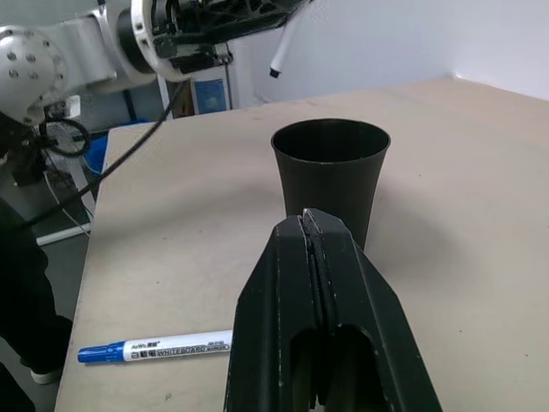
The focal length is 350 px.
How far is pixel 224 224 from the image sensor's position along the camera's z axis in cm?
34.8

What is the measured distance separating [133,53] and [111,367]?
0.780ft

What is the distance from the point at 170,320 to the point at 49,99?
19.9cm

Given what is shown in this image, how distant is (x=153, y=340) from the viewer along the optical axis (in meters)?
0.229

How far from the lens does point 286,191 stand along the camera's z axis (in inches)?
10.57

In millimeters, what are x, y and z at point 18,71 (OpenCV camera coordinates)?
(-186, -98, 246)

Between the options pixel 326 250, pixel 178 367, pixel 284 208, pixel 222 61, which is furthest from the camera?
pixel 284 208

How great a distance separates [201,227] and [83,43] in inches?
7.36

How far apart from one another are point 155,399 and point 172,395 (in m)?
0.010

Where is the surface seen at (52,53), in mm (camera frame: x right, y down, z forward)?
(-169, -117, 258)

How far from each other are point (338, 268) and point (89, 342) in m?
0.243

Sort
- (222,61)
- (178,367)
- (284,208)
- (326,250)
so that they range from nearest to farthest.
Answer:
1. (326,250)
2. (178,367)
3. (222,61)
4. (284,208)

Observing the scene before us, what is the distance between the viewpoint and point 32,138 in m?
0.284

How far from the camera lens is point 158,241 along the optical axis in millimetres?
335

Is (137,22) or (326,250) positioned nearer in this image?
(326,250)

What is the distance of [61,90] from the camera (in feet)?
0.899

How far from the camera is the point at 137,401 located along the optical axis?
203 mm

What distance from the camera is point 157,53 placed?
0.255 meters

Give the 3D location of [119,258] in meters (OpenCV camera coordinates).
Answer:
(-0.143, 0.049, 0.318)

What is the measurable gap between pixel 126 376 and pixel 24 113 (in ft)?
0.699

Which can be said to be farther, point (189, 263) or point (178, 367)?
point (189, 263)

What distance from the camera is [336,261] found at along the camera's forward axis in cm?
6.8
